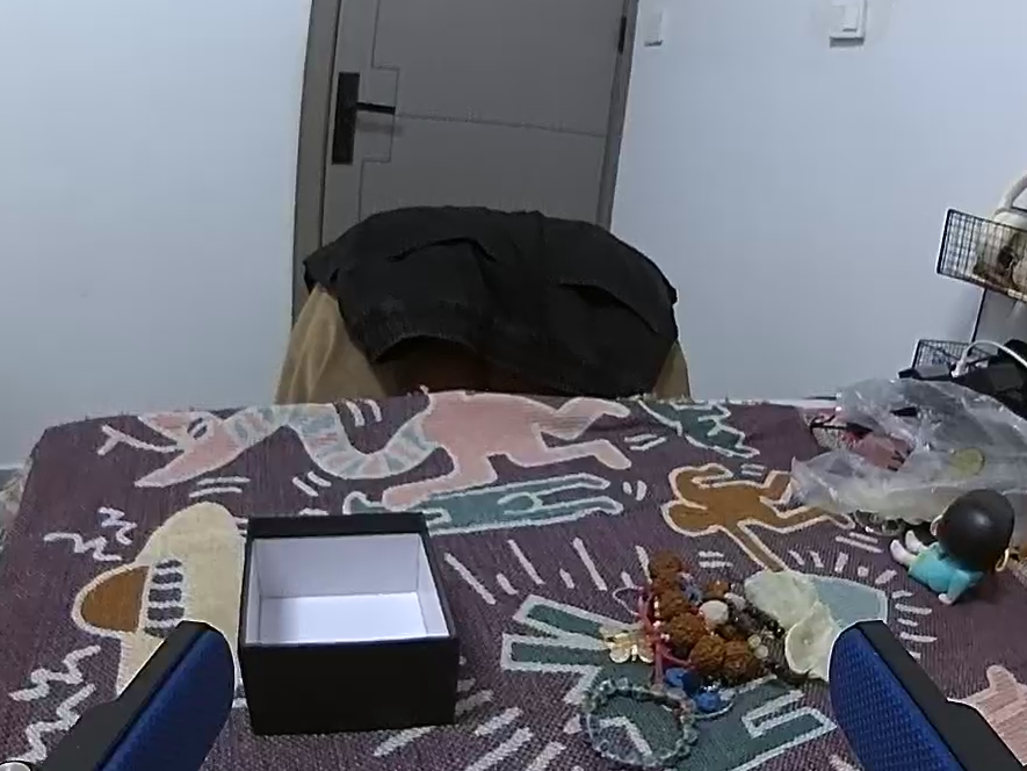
Splitting the image down the middle and listing items per half, on which half's list, left or right, does the black box seen at column 318, row 655 appear?
=> Left
Were the black box seen at column 318, row 655 exchanged with an item placed at the very middle of the picture, in which direction, right or left, would the black box seen at column 318, row 655 be carried?
=> Right
